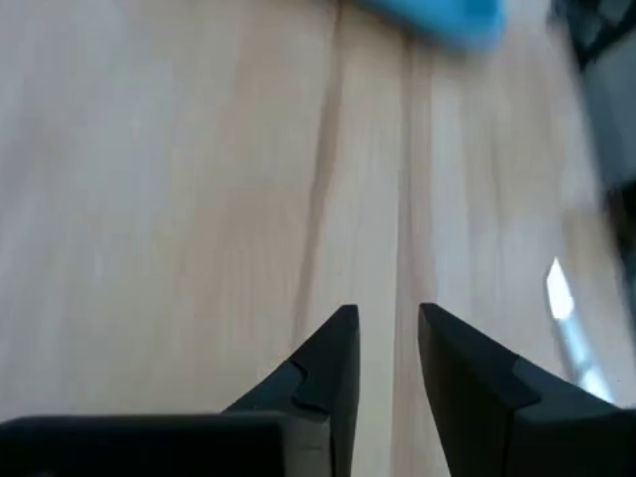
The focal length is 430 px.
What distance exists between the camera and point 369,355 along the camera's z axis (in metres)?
0.182

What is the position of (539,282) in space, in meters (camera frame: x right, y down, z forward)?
(0.133, 0.027, 0.248)

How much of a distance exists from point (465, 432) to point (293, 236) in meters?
0.125

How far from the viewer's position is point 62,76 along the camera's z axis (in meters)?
0.171

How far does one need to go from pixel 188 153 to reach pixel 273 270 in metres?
0.060

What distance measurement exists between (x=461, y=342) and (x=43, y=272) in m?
0.132

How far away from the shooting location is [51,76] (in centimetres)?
16.9

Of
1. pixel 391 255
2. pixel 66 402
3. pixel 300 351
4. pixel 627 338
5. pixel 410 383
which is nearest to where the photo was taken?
pixel 300 351

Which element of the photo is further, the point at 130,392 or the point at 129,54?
the point at 129,54

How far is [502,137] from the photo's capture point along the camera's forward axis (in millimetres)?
289

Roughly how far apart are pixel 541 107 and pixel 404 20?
132 millimetres

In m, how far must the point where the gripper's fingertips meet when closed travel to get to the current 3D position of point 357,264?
0.088

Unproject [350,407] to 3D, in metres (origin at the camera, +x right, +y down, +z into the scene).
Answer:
(0.006, 0.031, 0.079)

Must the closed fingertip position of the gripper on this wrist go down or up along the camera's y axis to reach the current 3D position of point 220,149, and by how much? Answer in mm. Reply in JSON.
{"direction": "up", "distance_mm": 59}

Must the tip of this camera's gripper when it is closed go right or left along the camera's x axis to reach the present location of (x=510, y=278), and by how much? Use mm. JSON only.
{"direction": "right", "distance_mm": 93}

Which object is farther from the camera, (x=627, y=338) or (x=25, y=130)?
(x=627, y=338)

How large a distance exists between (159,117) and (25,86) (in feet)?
0.150

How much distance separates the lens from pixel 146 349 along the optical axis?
14.7 cm

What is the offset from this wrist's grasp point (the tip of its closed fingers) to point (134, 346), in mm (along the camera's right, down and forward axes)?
(-78, 16, 38)

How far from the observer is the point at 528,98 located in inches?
12.81

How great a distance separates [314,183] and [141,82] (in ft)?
0.278

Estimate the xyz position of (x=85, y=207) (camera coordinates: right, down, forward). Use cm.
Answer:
(-8.2, -1.1, 15.6)

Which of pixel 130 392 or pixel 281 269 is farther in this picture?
pixel 281 269

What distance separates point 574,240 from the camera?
0.919ft

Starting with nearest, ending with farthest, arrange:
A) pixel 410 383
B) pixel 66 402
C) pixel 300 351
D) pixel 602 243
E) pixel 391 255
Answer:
pixel 300 351 < pixel 66 402 < pixel 410 383 < pixel 391 255 < pixel 602 243

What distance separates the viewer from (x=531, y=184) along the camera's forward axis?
11.14 inches

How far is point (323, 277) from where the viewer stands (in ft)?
0.613
